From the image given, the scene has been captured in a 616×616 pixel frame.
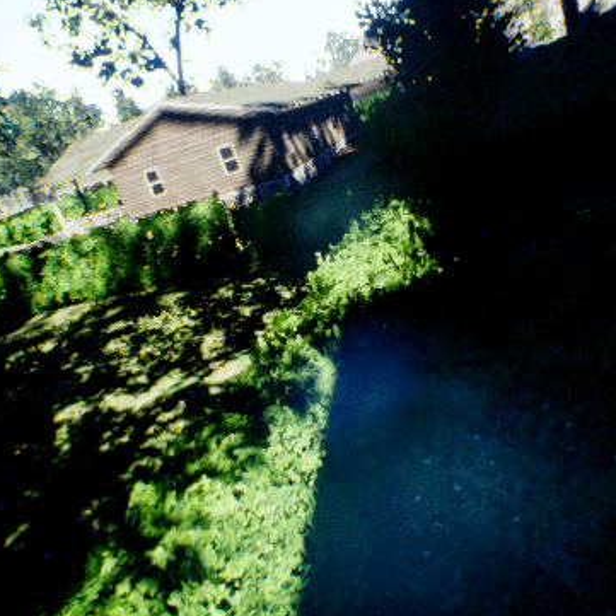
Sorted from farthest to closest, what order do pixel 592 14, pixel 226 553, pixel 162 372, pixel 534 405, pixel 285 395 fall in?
pixel 592 14 → pixel 162 372 → pixel 534 405 → pixel 285 395 → pixel 226 553

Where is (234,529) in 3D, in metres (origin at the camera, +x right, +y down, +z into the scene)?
(-0.46, 1.41, 3.55)

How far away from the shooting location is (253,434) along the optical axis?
15.0 feet

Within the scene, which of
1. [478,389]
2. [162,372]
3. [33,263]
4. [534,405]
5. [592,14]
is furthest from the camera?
[592,14]

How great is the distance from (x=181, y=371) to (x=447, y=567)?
7.46 meters

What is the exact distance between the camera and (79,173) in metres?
33.1

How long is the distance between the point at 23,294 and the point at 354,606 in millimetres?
19888

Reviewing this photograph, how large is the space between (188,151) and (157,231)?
46.4 feet

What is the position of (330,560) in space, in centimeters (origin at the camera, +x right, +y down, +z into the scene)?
(19, 199, 438)

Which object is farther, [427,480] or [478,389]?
[478,389]

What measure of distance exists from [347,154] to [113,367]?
30099 millimetres

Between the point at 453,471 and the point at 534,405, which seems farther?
the point at 534,405

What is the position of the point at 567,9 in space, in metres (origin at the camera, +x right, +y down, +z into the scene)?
(29.04, -33.40, 58.25)

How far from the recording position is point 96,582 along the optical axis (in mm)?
3322

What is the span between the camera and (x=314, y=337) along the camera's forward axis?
5766 mm

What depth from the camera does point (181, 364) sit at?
11.5m

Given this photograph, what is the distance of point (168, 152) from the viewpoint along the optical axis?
3100 centimetres

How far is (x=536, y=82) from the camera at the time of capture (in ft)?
84.0

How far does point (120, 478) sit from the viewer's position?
26.2 feet

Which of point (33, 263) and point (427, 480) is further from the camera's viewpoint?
point (33, 263)

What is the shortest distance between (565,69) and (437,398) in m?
24.5

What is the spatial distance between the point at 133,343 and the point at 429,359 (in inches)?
331

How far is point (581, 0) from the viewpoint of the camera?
53713mm
